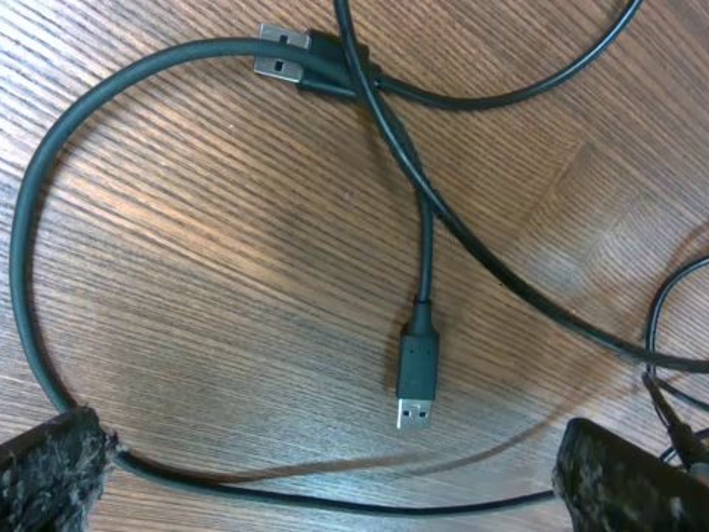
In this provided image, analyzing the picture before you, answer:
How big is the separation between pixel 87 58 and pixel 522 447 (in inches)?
8.90

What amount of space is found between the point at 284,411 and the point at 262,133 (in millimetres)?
98

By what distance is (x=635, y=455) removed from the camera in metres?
0.08

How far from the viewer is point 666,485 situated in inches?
2.70

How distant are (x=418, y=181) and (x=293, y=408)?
0.303 feet

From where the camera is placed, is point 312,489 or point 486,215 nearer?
point 486,215

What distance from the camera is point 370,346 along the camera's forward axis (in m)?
0.17

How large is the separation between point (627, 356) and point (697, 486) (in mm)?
171

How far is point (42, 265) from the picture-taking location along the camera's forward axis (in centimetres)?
12.8

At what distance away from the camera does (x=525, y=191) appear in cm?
17.0

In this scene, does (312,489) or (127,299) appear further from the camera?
(312,489)

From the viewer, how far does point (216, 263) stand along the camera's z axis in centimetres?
14.4

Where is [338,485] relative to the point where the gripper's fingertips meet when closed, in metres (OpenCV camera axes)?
(-0.002, 0.056, 0.102)

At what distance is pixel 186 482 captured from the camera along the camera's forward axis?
0.17 meters

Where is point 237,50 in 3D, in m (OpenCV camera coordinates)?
(-0.030, -0.055, 0.121)

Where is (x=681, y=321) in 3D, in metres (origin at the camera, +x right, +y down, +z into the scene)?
(0.152, 0.026, 0.226)

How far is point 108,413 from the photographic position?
0.15m

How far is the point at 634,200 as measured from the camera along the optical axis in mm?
188

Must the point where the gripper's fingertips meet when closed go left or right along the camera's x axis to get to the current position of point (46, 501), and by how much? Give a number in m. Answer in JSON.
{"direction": "left", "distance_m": 0.047}

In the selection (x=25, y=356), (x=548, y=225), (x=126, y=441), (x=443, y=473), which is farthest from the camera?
(x=443, y=473)

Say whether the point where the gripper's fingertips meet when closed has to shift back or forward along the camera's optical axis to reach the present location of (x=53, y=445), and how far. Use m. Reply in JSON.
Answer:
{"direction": "back", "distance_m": 0.018}

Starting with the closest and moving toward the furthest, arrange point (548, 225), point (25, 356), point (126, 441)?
point (25, 356), point (126, 441), point (548, 225)

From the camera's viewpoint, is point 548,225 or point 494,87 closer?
point 494,87

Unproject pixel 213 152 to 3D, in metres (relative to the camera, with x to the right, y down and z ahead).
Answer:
(-0.039, -0.031, 0.132)

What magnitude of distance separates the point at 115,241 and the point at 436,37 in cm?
10.9

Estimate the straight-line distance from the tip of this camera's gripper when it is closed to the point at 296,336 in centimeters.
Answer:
7.0

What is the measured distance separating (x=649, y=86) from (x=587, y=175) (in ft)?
0.12
